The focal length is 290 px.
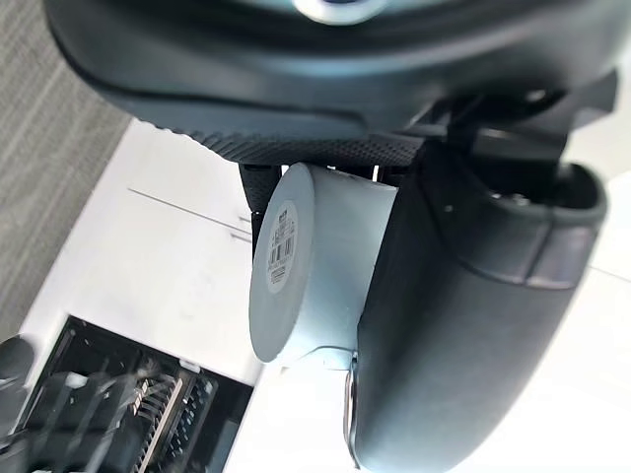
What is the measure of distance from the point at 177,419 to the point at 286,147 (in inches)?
39.29

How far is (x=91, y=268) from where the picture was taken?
0.914m

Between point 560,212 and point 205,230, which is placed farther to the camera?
point 205,230

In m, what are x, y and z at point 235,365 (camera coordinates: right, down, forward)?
(-0.278, 0.338, 0.867)

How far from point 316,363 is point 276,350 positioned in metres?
0.012

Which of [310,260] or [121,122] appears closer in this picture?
[310,260]

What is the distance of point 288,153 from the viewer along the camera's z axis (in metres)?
0.093

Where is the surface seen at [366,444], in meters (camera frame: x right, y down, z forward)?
(0.009, 0.047, 0.071)

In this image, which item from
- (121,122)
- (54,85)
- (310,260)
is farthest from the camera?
(121,122)

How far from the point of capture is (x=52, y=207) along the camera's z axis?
87.1 cm

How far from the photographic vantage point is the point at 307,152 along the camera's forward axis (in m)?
0.090

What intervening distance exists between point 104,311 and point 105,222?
0.938ft

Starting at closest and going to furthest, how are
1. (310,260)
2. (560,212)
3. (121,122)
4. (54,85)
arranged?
(560,212)
(310,260)
(54,85)
(121,122)

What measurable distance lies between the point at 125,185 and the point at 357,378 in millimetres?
1155

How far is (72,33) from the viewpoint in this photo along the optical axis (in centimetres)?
4.2

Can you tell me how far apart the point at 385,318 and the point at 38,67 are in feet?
3.549

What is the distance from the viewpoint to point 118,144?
1005 millimetres

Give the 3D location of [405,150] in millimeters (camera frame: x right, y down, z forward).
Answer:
(21, -28, 82)

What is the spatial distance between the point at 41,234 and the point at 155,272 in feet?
1.112

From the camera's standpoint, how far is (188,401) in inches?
33.30

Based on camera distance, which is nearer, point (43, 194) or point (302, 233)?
point (302, 233)

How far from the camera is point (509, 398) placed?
0.185ft

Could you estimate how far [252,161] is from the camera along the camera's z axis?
101mm
